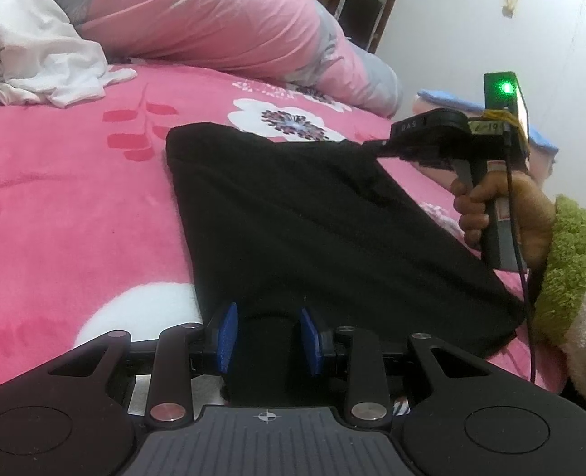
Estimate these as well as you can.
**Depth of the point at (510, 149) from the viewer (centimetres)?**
Approximately 24.5 cm.

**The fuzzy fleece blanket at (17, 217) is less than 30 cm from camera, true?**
Yes.

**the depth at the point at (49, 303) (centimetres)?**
Approximately 12.5 cm.

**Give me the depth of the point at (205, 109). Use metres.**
Approximately 0.483 m.

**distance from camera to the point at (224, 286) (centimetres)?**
Approximately 16.6 cm.

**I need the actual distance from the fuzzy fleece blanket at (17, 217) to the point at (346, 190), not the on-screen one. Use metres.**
Approximately 0.254 m.

